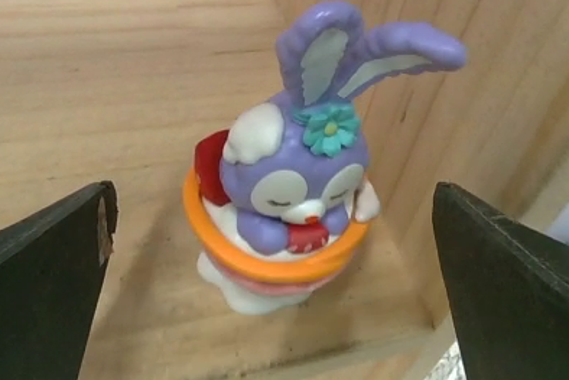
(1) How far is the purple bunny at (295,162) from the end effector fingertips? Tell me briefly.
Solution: roughly 25 millimetres
